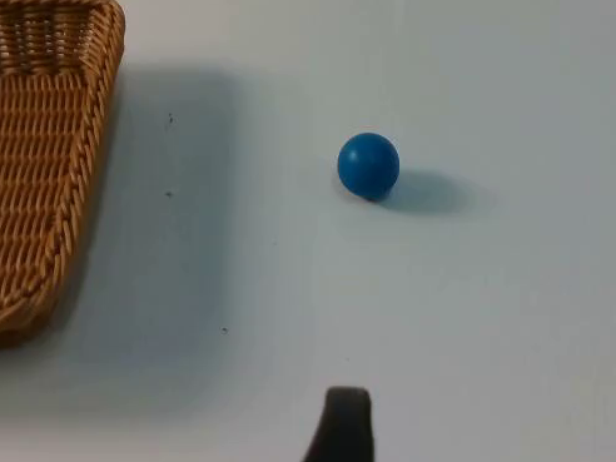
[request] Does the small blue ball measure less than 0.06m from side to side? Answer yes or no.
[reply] Yes
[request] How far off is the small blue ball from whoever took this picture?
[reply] Around 0.503m
